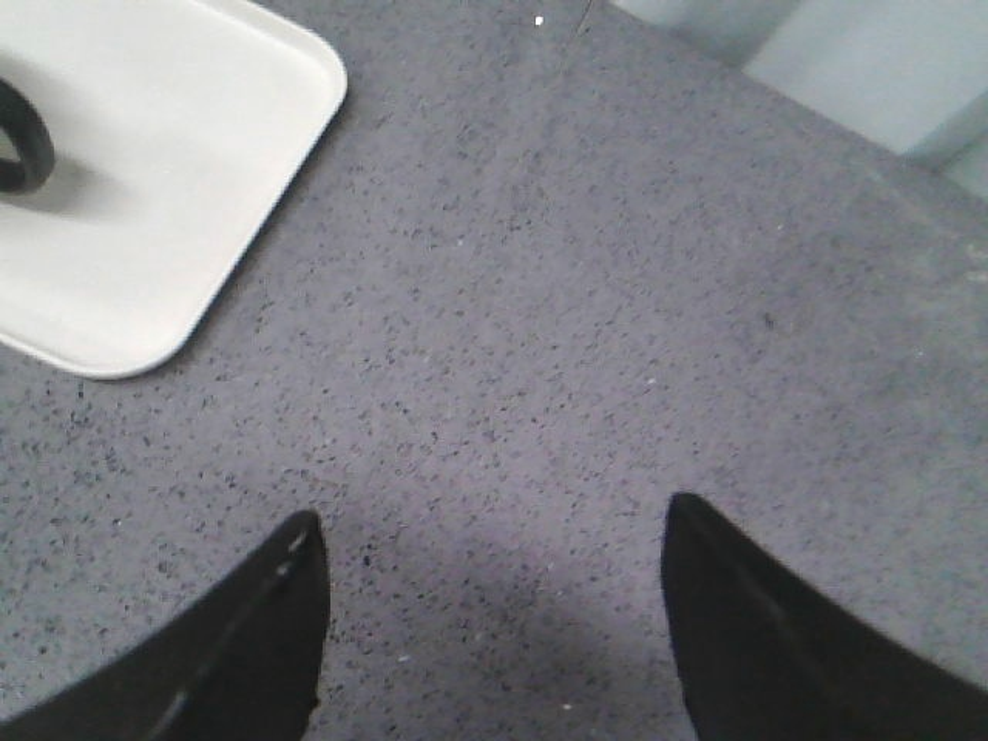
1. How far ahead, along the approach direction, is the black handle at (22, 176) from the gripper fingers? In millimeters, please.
To be level with the black handle at (22, 176), the gripper must still advance 213 millimeters.
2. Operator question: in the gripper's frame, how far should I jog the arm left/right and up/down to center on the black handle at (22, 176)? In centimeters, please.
The in-plane displacement from the gripper axis to the black handle at (22, 176) amounts to 19.2 centimeters left and 2.9 centimeters up.
